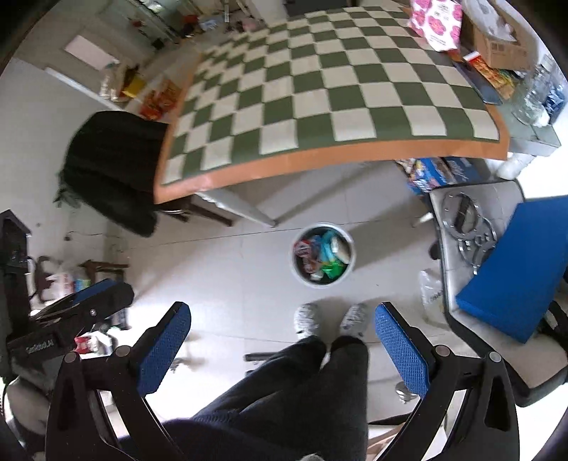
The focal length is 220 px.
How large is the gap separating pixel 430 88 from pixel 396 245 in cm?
77.2

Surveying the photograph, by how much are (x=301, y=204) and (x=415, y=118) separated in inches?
33.43

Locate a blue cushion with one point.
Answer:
(511, 262)

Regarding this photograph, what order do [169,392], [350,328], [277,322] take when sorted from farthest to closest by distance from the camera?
[169,392]
[277,322]
[350,328]

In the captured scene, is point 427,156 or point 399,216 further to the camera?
point 399,216

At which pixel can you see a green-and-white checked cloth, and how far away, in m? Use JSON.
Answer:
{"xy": [337, 92], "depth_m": 0.377}

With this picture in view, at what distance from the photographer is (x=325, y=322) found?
39.99 inches

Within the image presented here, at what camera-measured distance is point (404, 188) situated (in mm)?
969

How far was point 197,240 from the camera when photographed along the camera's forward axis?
53.19 inches

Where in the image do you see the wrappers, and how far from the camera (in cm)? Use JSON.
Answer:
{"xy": [321, 254], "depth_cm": 84.9}

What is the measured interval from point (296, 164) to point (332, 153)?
75 mm

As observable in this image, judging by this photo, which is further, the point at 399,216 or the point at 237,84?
the point at 399,216

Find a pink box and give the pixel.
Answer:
(435, 21)

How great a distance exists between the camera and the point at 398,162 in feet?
3.08

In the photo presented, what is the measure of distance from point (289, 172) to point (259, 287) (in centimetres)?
84.5

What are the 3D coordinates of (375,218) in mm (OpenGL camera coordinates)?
(456, 117, -1005)

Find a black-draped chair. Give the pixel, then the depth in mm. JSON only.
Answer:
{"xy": [109, 163], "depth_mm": 749}

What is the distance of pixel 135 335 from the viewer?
1502mm

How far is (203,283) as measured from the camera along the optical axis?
1.29 metres

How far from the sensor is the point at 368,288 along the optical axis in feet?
3.19

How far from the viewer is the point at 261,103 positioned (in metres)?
0.44

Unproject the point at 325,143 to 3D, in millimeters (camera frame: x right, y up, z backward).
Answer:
(79, 185, -373)
